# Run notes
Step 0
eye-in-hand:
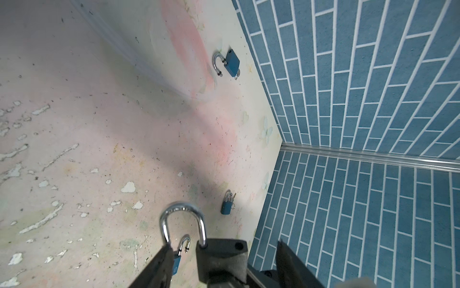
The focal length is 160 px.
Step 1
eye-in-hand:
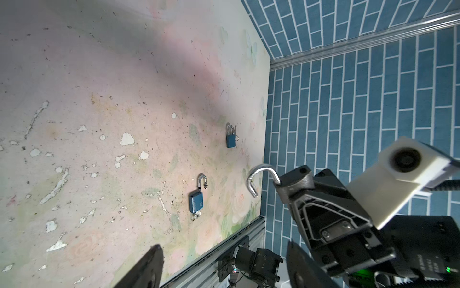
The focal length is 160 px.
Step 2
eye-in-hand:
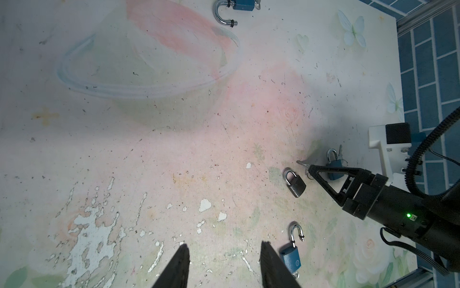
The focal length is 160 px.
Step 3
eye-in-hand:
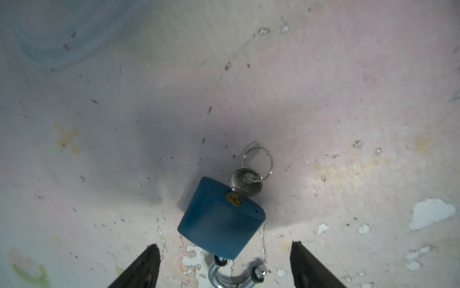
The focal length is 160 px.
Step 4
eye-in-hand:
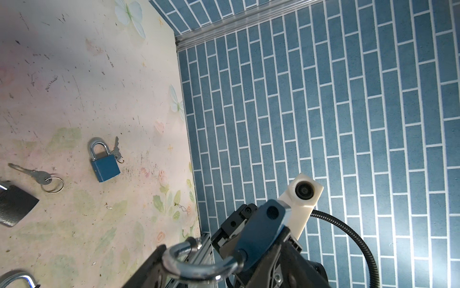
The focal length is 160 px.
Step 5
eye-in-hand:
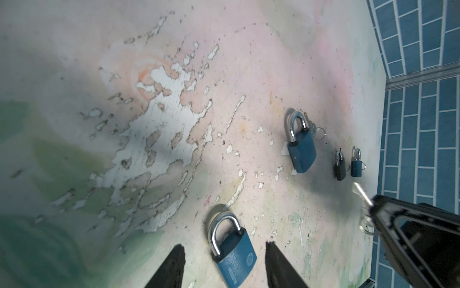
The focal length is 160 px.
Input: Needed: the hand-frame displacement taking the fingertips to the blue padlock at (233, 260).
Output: 1.0 centimeters to the right, 4.6 centimeters down and 2.5 centimeters forward, relative to the hand.
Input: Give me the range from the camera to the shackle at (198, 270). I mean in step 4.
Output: The shackle at (198, 270) sits about 6.9 centimeters away.
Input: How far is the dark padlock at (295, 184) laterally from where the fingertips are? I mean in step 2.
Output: Just about 14.1 centimeters to the right.
